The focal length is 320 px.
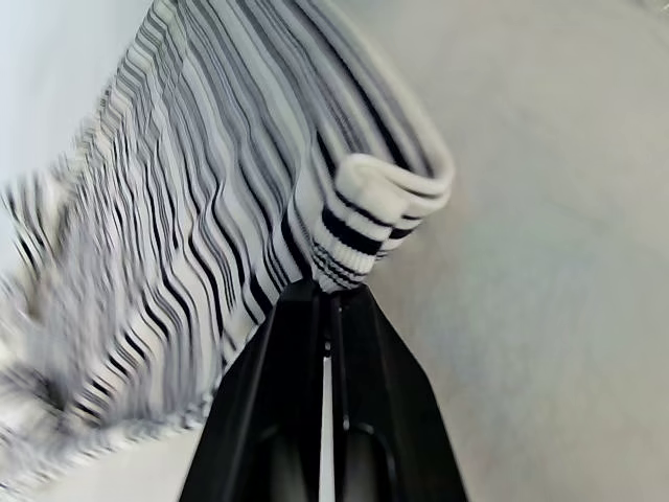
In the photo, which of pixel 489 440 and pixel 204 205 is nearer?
pixel 489 440

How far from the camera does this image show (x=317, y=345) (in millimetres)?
65

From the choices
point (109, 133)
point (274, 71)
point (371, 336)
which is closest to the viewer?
point (371, 336)

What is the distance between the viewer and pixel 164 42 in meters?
0.190

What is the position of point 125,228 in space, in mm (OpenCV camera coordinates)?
(-135, -25, 202)

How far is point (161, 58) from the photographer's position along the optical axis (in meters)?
0.192

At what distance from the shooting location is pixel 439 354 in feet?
0.289

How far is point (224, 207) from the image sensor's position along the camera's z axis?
128mm

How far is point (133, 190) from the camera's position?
199 mm

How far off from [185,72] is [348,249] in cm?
16.1

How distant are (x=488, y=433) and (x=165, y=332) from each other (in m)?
0.131

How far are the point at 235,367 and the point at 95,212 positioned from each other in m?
0.234

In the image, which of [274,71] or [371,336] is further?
[274,71]

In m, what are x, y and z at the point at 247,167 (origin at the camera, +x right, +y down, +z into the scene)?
(-0.035, -0.039, 0.124)

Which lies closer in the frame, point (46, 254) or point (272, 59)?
point (272, 59)

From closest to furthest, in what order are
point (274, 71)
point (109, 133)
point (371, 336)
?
point (371, 336)
point (274, 71)
point (109, 133)

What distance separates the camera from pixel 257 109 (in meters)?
0.120

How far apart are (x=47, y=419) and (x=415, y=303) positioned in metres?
0.237

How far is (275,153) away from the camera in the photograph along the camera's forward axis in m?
0.114

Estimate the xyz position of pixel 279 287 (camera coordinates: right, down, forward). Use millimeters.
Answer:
(-19, 6, 102)

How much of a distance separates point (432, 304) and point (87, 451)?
0.193 meters

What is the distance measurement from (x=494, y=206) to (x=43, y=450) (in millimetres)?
265

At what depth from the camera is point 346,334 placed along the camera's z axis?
0.066 m
